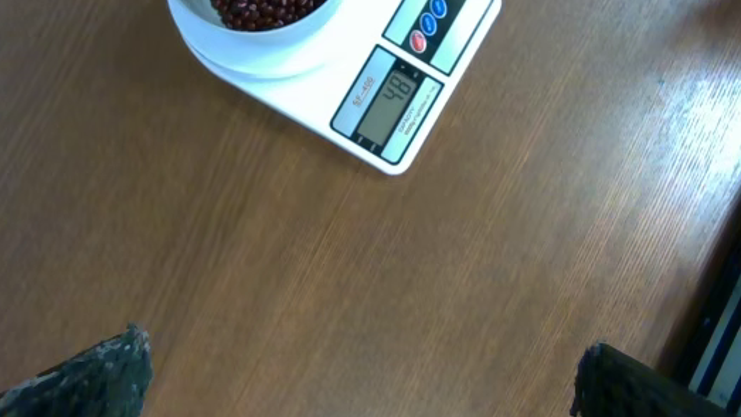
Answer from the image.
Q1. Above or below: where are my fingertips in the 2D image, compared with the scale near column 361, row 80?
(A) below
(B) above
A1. (A)

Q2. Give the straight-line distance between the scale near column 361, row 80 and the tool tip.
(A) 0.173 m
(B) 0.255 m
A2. (B)

